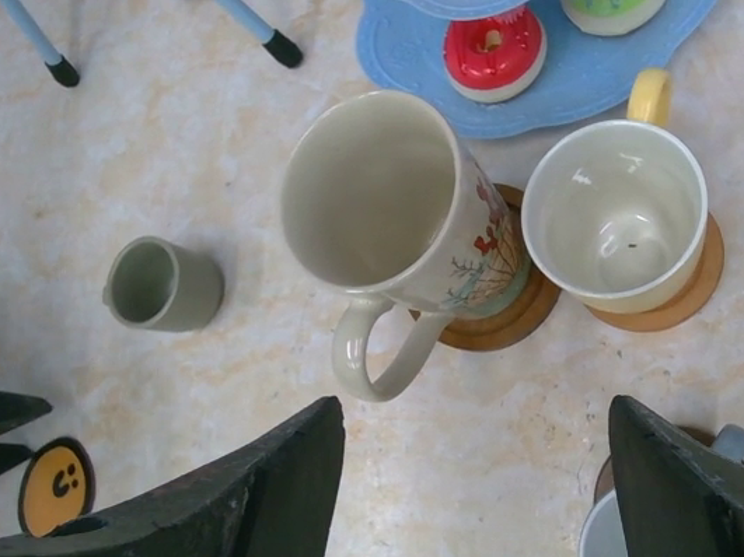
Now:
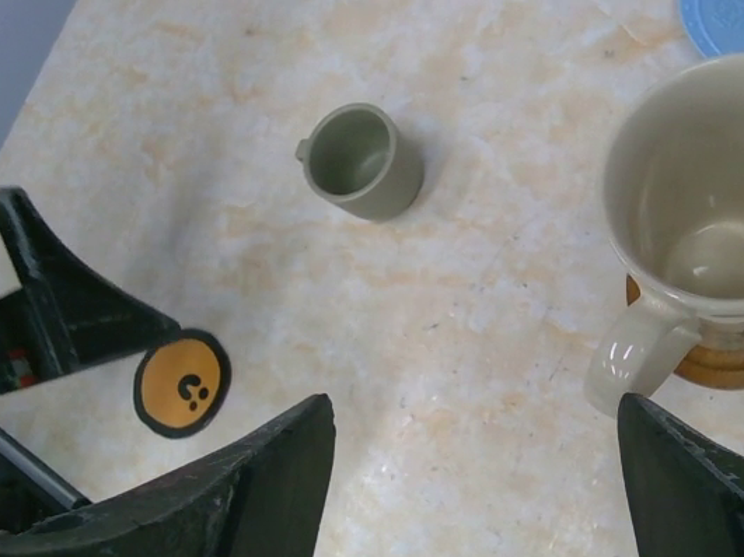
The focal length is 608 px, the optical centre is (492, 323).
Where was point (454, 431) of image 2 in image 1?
hidden
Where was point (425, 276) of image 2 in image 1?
[253, 357]
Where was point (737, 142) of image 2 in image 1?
[394, 158]
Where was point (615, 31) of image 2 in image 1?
[329, 101]
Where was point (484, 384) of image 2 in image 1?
hidden
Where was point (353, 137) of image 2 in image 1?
[149, 268]
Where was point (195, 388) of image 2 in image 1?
hidden
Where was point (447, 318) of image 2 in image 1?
[283, 384]
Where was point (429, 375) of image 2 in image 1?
hidden
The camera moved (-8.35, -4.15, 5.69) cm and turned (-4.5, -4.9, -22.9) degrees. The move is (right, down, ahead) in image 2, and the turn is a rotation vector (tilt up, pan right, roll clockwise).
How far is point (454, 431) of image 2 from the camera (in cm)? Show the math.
Same point in image 1: hidden, so can't triangulate
Estimated depth ~ 37.2 cm
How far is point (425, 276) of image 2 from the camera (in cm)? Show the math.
Same point in image 1: (253, 357)
Lens distortion: small
Corrected for the turn = (253, 357) rotated by (4.5, 4.9, 22.9) degrees = (324, 227)
Disparity in x = 324 - 425 = -101 px
Pixels from centre = 324 - 492 = -168 px
Depth = (focal length * move right - pixels from centre * move ahead) / disparity = (608 * (-8.35) - (-168) * 5.69) / (-101) = (-5076.8 - (-955.92)) / (-101) = -4120.88 / (-101) = 40.8 cm
